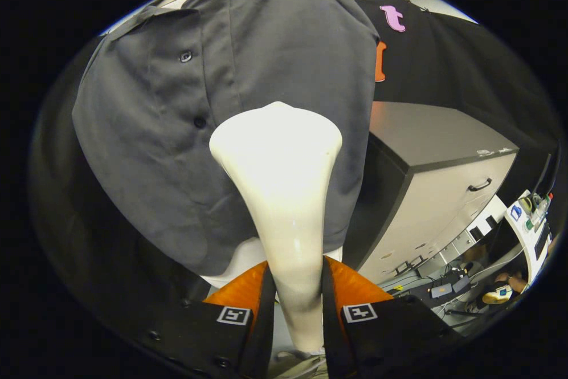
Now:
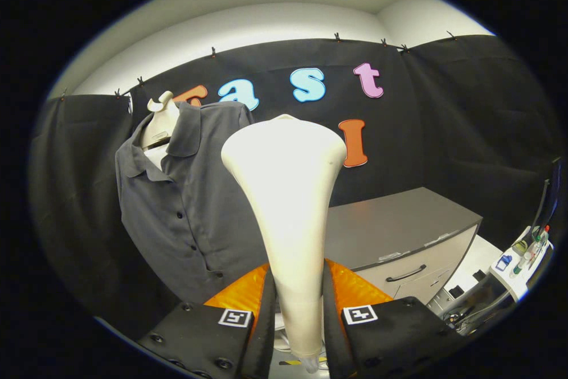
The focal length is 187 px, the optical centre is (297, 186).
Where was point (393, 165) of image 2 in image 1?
[407, 96]
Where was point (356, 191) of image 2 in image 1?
hidden
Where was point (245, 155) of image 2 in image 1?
moved
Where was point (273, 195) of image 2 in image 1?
moved
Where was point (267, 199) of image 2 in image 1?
moved
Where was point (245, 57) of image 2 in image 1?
out of view
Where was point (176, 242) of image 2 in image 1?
[165, 124]
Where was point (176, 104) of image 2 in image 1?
out of view
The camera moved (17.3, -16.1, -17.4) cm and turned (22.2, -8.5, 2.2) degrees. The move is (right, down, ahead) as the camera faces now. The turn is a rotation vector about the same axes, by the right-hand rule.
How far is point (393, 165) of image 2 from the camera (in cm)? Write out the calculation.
In image 1: (407, 96)
Lens distortion: too large to triangulate
Estimated depth ≈ 118.8 cm
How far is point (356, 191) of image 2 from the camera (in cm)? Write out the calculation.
In image 1: hidden, so can't triangulate
Estimated depth ≈ 121.6 cm
